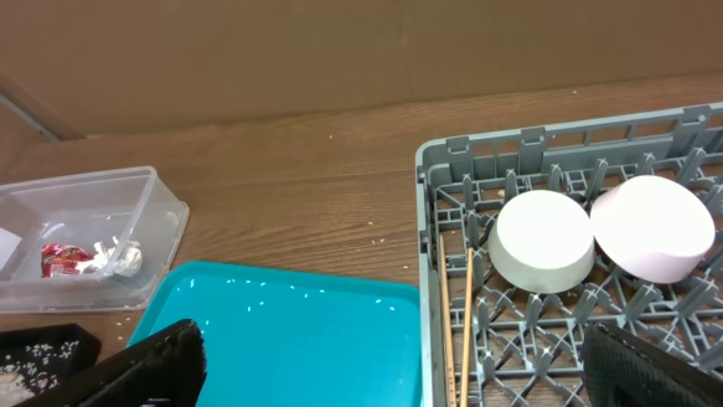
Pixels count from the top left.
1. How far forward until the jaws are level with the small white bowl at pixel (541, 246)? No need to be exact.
29 centimeters
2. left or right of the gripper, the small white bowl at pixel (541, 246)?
Right
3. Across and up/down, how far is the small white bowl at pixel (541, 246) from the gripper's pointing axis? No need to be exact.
15 centimeters right; 15 centimeters down
